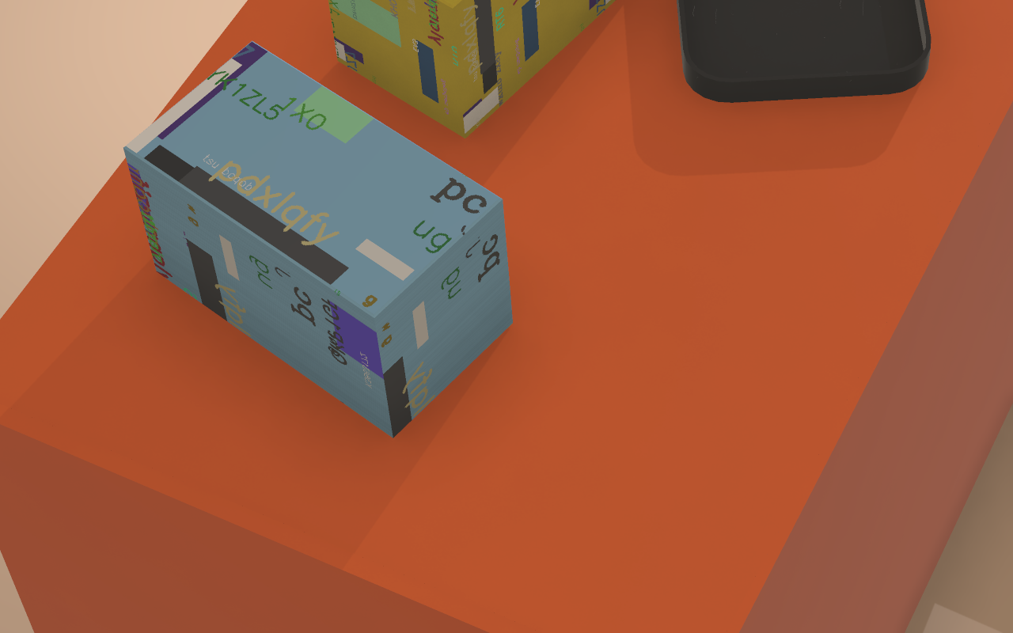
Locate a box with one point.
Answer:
(324, 236)

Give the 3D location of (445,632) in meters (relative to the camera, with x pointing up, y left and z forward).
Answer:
(-0.112, 0.022, 0.872)

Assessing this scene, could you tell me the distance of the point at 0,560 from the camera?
1318 mm

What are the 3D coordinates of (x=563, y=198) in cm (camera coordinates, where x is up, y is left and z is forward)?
(4.7, -2.3, 97.2)

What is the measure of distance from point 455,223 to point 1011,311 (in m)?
0.43

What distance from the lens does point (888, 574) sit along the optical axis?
113.6 cm

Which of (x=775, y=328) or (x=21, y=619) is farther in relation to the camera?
(x=21, y=619)

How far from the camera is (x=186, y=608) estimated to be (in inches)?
38.16

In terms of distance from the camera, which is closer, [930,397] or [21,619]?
[930,397]

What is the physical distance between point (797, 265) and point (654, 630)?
17.0cm

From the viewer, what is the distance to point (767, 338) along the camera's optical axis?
3.038ft

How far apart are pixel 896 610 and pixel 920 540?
0.04m

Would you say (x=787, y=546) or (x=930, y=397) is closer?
(x=787, y=546)

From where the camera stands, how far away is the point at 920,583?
1251 millimetres

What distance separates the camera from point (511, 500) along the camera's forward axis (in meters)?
0.89

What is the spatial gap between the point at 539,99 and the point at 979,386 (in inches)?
12.43

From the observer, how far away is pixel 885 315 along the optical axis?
93.0cm

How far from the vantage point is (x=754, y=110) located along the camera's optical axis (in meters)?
0.99
